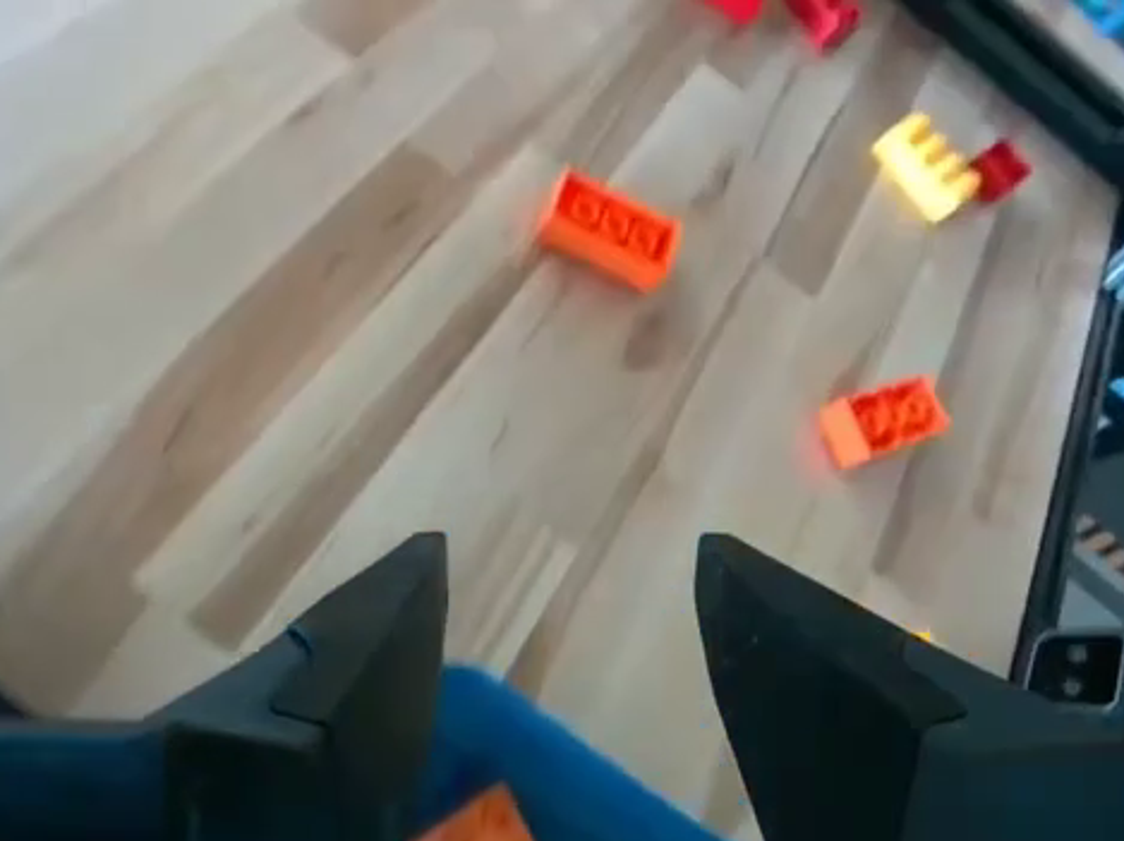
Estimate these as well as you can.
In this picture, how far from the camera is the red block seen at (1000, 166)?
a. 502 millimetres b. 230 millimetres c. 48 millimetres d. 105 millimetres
a

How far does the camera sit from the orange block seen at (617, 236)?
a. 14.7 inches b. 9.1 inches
a

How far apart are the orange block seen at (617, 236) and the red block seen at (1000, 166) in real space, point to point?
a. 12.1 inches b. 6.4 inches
a

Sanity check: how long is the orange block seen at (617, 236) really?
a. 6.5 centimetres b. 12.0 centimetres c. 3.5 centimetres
a

